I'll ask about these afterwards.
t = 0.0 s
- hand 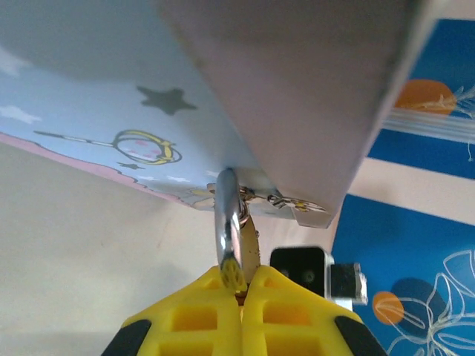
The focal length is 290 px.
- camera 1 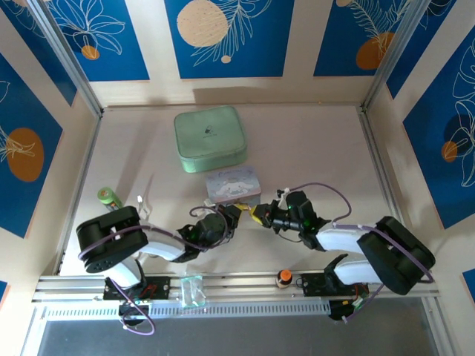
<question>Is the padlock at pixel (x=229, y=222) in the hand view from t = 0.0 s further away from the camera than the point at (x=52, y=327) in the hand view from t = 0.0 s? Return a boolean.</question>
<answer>False</answer>
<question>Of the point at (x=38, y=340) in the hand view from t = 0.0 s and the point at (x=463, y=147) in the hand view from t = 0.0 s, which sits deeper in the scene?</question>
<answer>The point at (x=463, y=147) in the hand view from t = 0.0 s.</answer>
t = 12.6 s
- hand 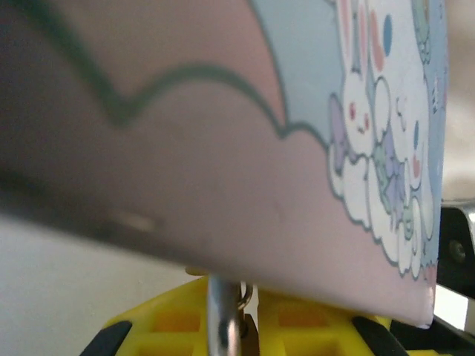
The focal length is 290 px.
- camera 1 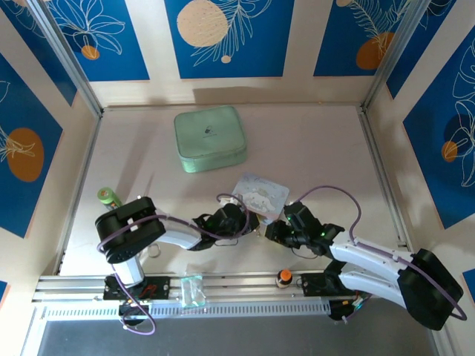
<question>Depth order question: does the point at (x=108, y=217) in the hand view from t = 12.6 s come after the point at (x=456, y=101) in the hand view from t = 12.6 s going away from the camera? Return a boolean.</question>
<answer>False</answer>
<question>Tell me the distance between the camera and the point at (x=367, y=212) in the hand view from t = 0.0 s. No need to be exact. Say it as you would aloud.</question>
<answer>Sixty-eight centimetres.</answer>
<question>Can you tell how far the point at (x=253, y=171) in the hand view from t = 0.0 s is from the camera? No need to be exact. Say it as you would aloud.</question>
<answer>Eight centimetres.</answer>
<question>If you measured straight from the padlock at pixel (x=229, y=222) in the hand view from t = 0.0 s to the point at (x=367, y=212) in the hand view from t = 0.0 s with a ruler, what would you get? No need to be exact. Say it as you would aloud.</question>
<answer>Sixty-eight centimetres.</answer>
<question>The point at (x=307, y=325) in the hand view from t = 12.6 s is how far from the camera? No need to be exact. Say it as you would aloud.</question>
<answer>Seven centimetres.</answer>
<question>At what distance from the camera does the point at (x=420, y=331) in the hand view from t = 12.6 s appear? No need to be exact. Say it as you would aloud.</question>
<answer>Fourteen centimetres.</answer>
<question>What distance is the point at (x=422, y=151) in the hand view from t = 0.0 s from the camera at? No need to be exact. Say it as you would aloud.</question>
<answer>Seventy-three centimetres.</answer>
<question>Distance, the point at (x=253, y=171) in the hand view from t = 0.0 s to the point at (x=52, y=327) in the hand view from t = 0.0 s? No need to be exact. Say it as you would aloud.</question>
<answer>Eleven centimetres.</answer>
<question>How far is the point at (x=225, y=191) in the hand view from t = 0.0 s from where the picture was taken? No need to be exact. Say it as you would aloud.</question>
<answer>Eight centimetres.</answer>
